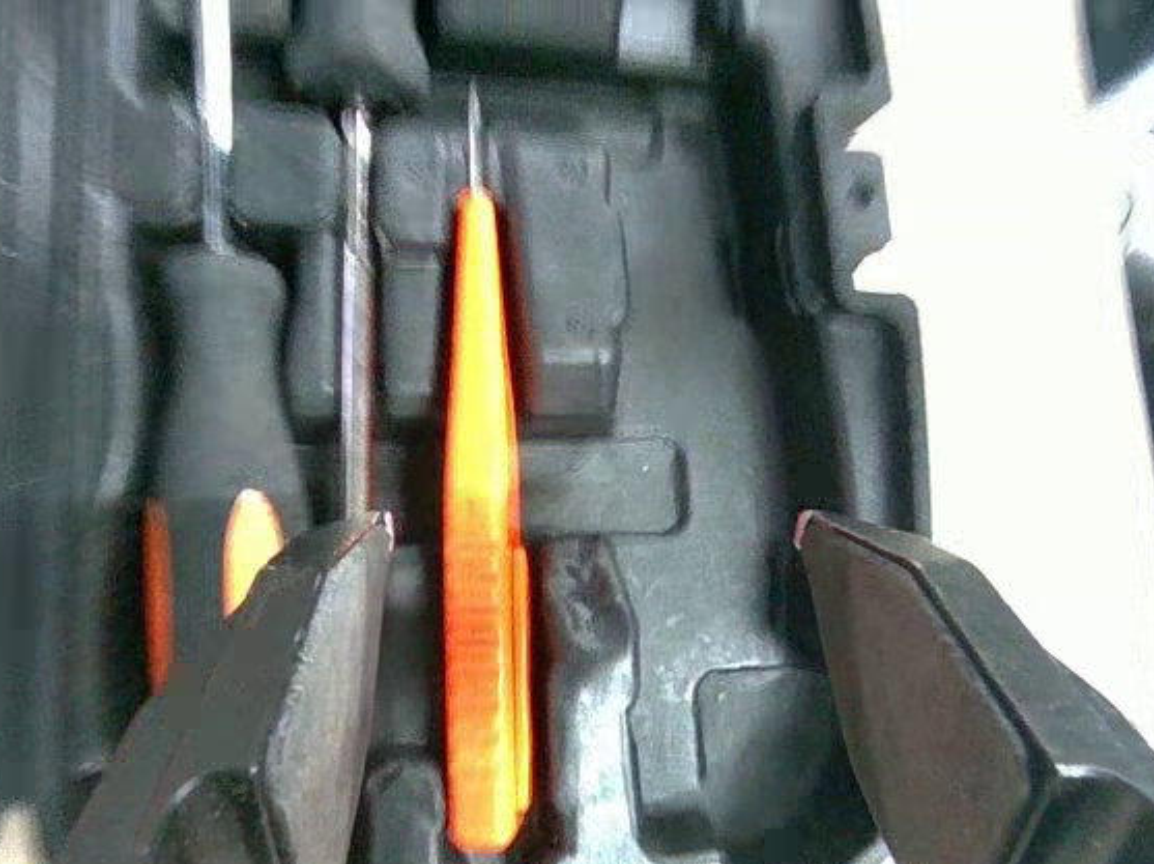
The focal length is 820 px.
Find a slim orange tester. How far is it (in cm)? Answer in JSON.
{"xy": [485, 521], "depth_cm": 12.5}
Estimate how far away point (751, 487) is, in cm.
14.9
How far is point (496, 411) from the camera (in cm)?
13.0
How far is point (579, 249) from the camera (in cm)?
14.0
